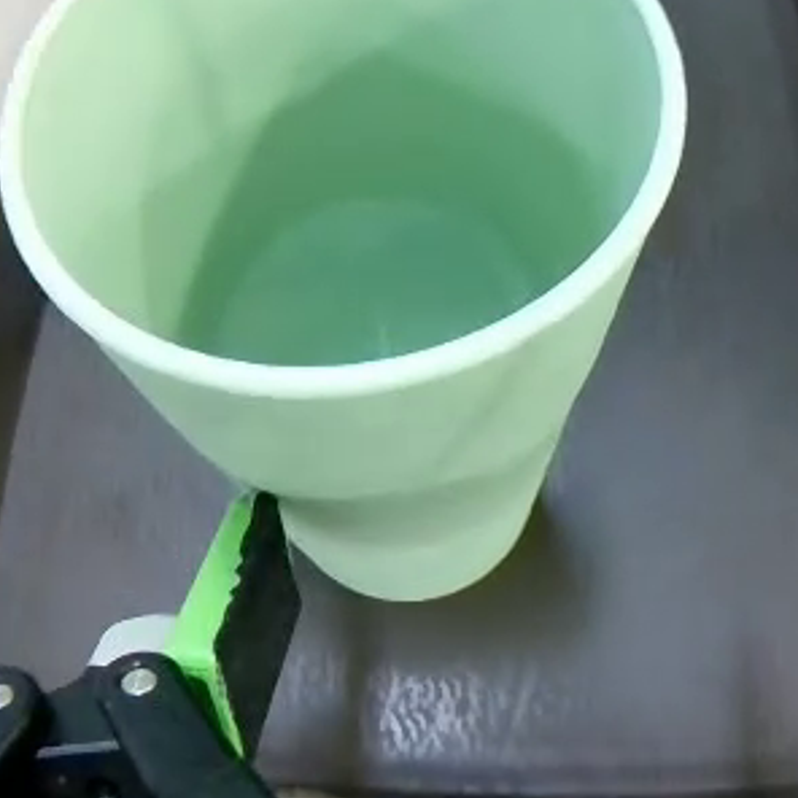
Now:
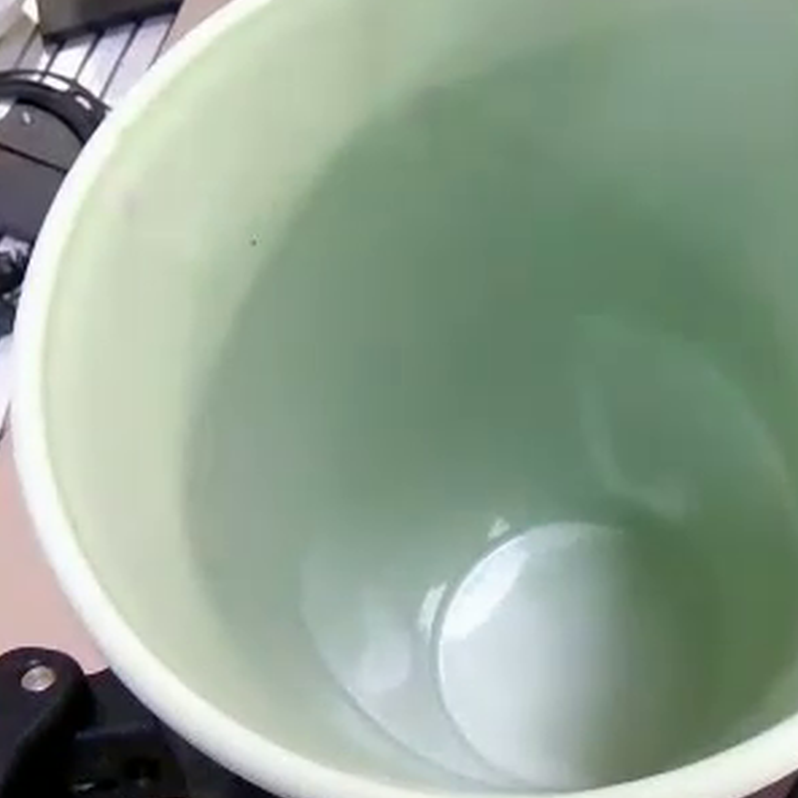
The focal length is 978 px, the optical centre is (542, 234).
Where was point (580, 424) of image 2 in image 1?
out of view
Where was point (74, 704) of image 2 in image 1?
on the gripper
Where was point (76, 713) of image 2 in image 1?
on the gripper
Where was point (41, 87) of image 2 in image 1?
out of view
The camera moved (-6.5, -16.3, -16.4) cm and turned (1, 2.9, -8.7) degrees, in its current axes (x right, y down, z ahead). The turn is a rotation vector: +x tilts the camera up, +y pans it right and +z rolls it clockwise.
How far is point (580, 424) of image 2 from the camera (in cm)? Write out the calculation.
Same point in image 1: out of view, so can't triangulate
Depth by eye ≈ 15.9 cm
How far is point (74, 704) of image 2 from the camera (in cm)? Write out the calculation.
Same point in image 1: it moves with the camera, so can't triangulate
Depth by eye ≈ 8.4 cm
